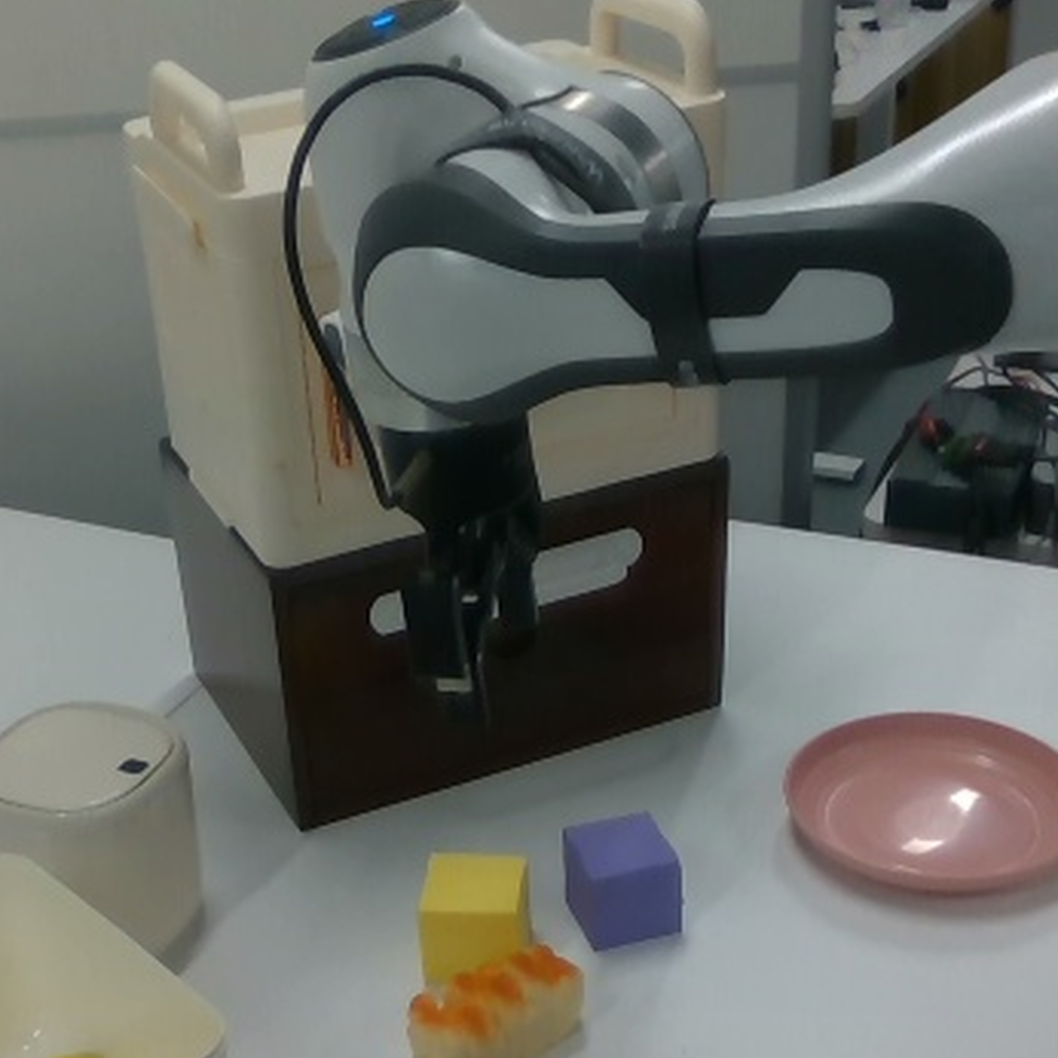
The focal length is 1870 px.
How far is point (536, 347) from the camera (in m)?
0.716
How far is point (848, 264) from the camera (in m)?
0.649
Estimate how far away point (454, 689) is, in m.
0.957
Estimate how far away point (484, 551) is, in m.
0.942
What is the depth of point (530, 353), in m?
0.719
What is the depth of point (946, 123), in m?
0.657
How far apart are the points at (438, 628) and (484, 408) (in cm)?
18.2
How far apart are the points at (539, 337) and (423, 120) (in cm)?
14.4
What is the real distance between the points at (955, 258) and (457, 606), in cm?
33.5
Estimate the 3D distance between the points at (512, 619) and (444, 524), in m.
0.139
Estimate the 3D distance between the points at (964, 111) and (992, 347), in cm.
8.3
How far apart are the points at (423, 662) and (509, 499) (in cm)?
9.1
